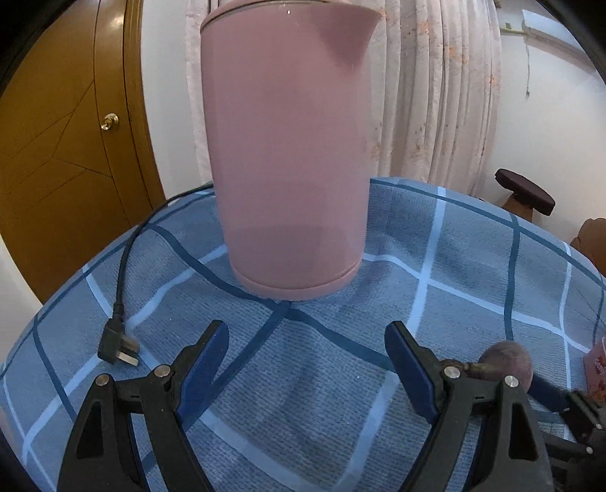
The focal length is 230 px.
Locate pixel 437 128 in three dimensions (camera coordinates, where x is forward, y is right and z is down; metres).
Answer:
(1.072, 0.797, -0.802)

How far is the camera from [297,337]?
16.6 centimetres

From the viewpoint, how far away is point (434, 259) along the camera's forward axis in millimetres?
221

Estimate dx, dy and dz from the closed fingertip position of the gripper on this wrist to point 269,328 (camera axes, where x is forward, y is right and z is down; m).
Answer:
(0.043, -0.027, 0.018)

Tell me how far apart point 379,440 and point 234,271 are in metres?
0.183

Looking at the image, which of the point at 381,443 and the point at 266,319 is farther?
the point at 266,319

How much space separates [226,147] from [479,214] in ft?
0.849

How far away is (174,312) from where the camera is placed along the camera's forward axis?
0.582 ft

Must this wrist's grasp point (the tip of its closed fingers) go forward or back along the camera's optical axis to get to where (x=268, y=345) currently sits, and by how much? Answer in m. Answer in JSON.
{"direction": "forward", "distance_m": 0.031}

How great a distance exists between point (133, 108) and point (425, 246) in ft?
2.935

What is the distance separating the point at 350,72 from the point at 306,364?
18.9cm

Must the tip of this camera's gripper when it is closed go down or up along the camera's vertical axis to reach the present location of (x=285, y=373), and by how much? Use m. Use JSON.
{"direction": "down", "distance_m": 0.041}

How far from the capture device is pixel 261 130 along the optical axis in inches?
4.56

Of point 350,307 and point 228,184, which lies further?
point 350,307

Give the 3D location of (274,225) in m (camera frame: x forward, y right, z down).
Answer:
(0.156, -0.021, -0.024)

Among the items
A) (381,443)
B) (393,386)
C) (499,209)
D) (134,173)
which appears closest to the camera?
(381,443)

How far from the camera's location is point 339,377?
14.1 centimetres

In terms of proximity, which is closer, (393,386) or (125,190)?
(393,386)

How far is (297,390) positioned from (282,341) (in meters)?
0.040

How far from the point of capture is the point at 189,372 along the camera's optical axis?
0.234 ft

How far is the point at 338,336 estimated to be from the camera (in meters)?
0.166

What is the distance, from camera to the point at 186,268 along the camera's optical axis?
0.707ft

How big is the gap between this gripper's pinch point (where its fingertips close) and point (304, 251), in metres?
0.056

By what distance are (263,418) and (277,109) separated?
0.594ft

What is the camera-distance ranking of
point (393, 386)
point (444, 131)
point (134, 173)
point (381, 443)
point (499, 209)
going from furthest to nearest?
1. point (444, 131)
2. point (134, 173)
3. point (499, 209)
4. point (393, 386)
5. point (381, 443)

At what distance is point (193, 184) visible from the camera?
2.614ft

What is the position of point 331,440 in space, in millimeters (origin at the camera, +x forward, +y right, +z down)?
(107, 16, 107)
